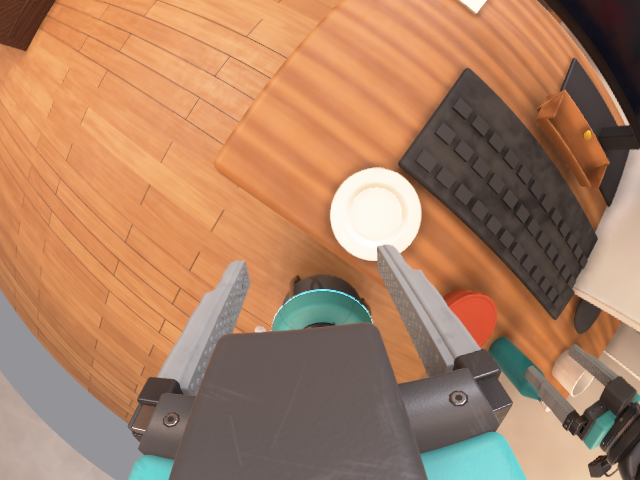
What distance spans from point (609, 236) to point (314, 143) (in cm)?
66.9

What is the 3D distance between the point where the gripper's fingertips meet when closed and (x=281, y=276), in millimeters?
1095

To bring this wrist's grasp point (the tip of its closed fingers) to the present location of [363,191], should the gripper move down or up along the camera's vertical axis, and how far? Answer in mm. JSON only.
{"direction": "up", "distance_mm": 88}

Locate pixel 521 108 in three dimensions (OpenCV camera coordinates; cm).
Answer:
(36.8, -24.0, 36.7)

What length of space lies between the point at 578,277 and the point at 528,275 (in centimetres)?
17.9

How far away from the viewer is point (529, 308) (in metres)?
0.451

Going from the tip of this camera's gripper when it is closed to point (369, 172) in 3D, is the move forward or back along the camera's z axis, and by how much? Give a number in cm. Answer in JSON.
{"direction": "forward", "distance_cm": 21.8}

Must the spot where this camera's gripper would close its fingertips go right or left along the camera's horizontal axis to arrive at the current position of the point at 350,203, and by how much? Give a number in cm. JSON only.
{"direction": "right", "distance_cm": 5.0}

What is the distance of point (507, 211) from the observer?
0.391m

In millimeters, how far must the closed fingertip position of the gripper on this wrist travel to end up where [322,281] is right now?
863

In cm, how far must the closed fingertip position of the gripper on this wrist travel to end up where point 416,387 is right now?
11.8

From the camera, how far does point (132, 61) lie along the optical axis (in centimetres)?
99.7

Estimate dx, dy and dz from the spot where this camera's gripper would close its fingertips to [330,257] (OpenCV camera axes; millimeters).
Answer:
(51, 62, 1050)

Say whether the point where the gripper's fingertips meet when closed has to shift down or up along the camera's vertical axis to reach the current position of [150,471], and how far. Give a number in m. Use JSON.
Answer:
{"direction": "down", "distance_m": 0.032}

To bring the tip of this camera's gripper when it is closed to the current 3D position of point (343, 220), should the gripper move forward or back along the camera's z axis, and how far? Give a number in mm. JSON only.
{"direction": "forward", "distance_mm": 235}

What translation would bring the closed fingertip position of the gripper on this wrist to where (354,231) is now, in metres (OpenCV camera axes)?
(0.057, -0.028, 0.245)

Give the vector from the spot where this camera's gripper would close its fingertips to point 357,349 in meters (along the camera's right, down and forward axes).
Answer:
(0.011, 0.002, -0.126)

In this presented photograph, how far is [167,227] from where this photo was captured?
3.910ft

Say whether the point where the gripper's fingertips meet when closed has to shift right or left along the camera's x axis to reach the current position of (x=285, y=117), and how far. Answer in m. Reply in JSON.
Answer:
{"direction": "left", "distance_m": 0.047}

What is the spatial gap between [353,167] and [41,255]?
2.217 m
